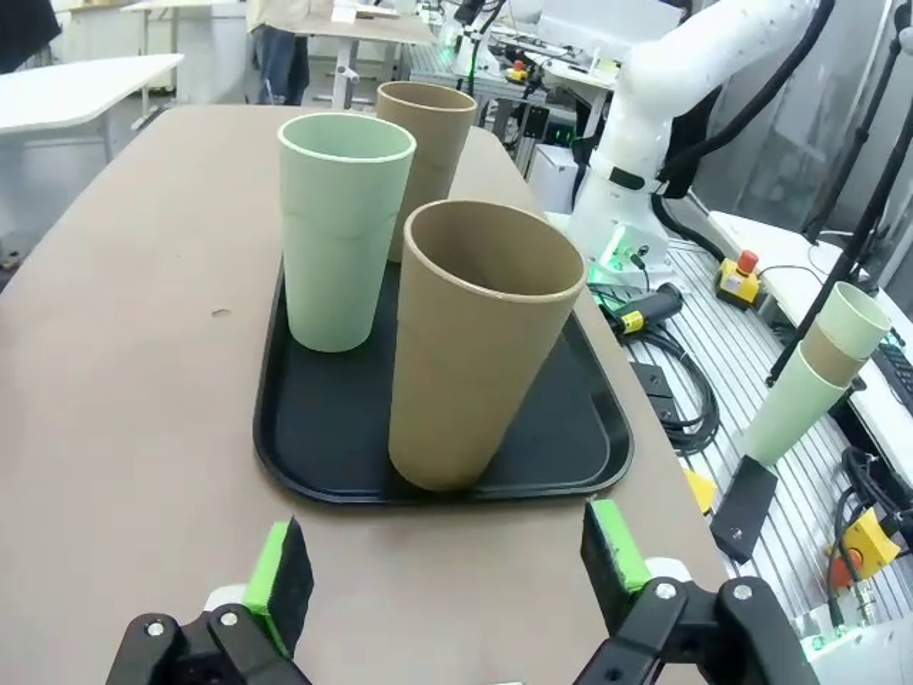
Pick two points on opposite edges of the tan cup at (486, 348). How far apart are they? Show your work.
True size: about 7.1 cm
Edges: (396, 340), (547, 354)
Size in pixels = sqrt((547 - 396)^2 + (354 - 340)^2) = 152 px
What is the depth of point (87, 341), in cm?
33.4
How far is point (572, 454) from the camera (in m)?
0.35
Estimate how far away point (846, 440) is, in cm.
64.5
